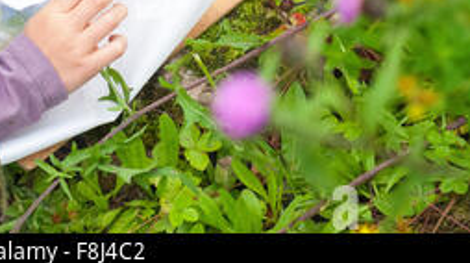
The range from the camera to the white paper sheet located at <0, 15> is 111.5 centimetres.
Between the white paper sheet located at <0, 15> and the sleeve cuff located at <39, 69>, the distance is 13.1 centimetres.
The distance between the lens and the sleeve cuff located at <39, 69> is 99.8 centimetres.
